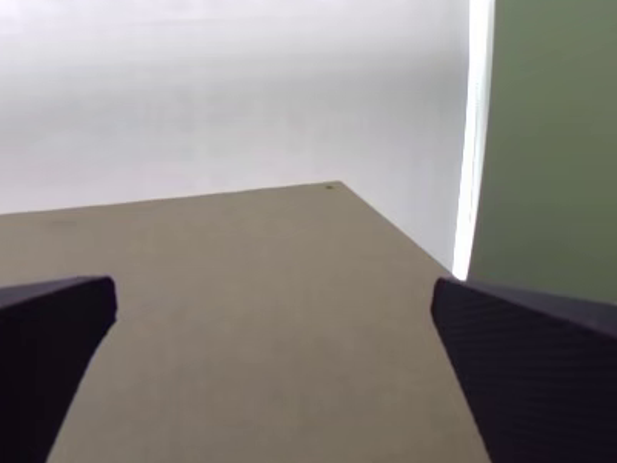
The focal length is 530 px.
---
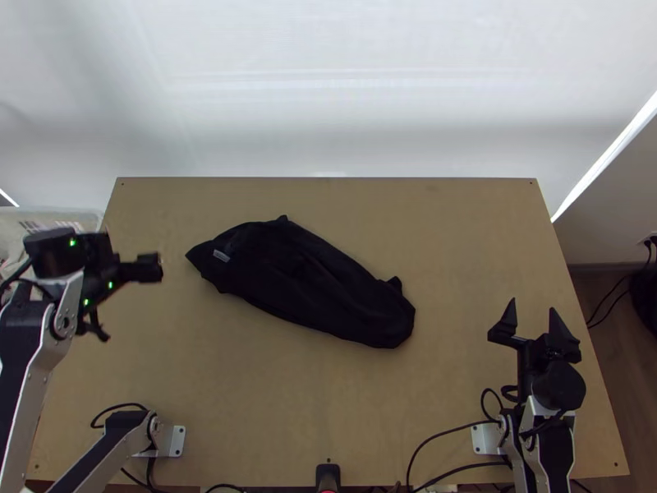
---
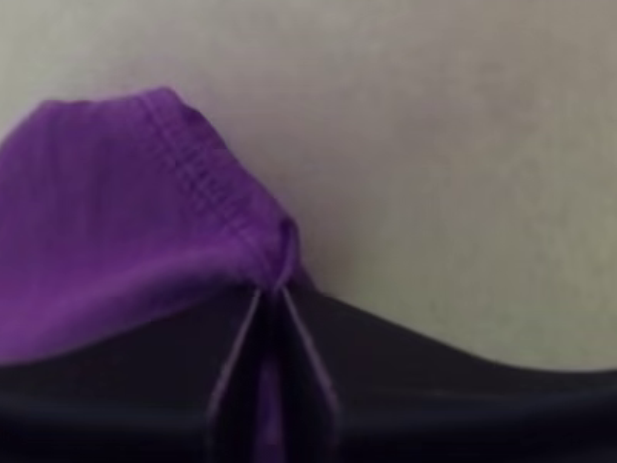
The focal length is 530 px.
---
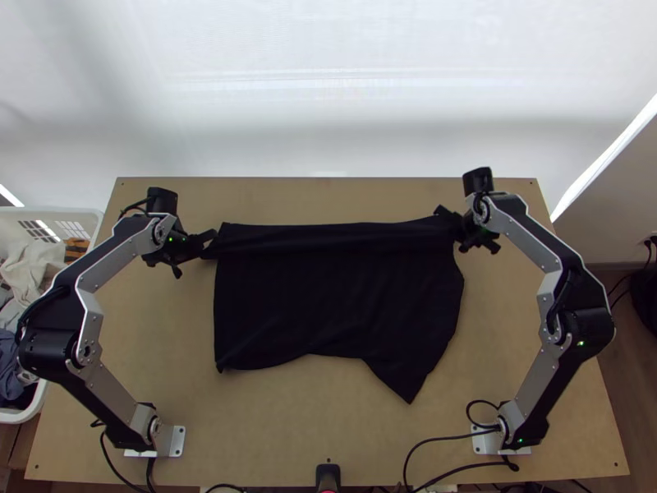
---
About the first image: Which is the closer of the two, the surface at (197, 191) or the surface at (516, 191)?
surface at (197, 191)
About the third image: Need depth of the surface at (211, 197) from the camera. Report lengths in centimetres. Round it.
12
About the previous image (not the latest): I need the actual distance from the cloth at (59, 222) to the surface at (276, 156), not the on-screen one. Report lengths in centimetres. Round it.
6
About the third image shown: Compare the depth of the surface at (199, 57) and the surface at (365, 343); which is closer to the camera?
surface at (365, 343)
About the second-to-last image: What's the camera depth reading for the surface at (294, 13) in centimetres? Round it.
14
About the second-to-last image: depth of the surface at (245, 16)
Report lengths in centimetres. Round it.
14
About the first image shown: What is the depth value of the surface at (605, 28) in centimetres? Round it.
64
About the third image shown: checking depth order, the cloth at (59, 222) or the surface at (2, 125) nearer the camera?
cloth at (59, 222)
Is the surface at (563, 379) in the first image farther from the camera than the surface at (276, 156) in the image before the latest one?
No
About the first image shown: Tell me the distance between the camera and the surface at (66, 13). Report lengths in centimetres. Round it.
50
